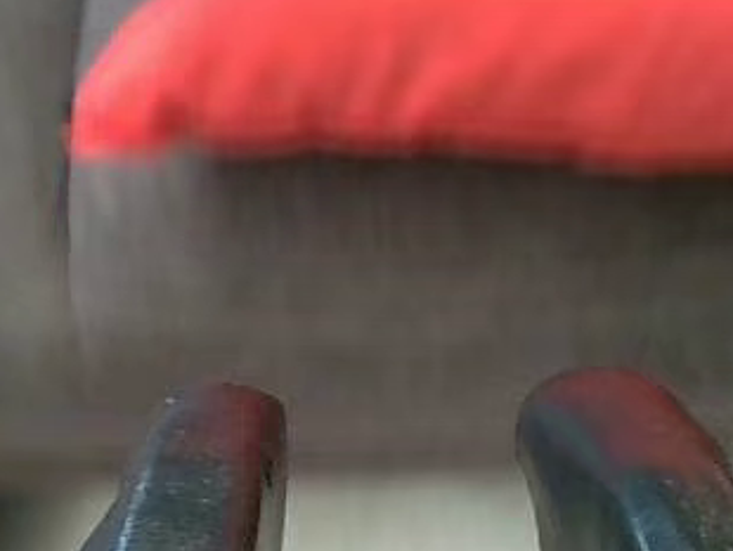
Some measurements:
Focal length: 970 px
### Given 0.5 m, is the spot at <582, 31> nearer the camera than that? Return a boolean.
True

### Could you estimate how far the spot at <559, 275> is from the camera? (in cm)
40.7 cm

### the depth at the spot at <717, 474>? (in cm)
7.3 cm

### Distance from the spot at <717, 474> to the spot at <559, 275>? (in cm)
33.9 cm

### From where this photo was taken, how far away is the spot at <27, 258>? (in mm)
480 mm

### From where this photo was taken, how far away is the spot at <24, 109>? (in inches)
19.5 in

